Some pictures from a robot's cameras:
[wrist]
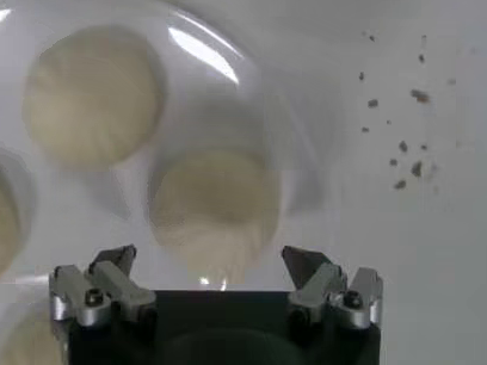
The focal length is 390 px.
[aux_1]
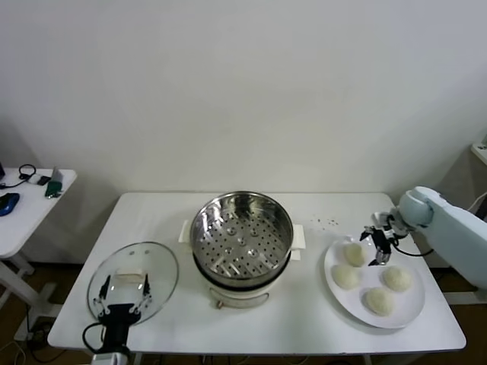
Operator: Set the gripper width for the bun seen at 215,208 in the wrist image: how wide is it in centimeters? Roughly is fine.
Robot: approx. 9 centimetres
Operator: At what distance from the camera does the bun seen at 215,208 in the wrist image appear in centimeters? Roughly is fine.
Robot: approx. 26 centimetres
